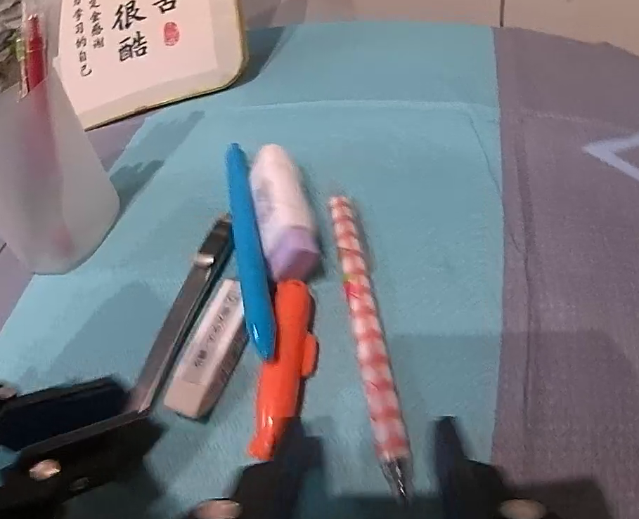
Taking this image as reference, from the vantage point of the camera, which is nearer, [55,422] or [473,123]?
[55,422]

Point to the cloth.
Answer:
[621,258]

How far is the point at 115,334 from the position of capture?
176 mm

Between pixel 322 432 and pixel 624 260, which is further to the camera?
pixel 624 260

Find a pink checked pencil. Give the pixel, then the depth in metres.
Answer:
(369, 321), 0.149 metres

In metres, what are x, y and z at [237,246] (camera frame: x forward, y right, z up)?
(0.170, -0.032, 0.005)

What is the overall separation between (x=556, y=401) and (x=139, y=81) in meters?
0.358

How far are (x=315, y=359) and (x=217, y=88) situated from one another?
9.92 inches

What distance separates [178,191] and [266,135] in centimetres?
6.2

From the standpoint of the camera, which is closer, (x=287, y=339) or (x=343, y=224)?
(x=287, y=339)

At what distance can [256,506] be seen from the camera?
76 mm

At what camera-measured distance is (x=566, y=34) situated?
1.448 ft

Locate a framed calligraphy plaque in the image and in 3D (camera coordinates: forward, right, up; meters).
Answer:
(147, 20), at (0.296, -0.144, 0.198)

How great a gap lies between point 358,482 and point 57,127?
0.681ft

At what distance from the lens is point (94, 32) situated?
0.986ft

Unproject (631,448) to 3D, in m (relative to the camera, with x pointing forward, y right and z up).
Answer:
(0.103, 0.100, -0.059)

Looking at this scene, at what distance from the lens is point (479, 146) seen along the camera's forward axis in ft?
0.705

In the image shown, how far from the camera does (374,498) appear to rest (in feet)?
0.370

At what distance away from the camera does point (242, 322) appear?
0.507 ft

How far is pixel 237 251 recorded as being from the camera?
0.168 m
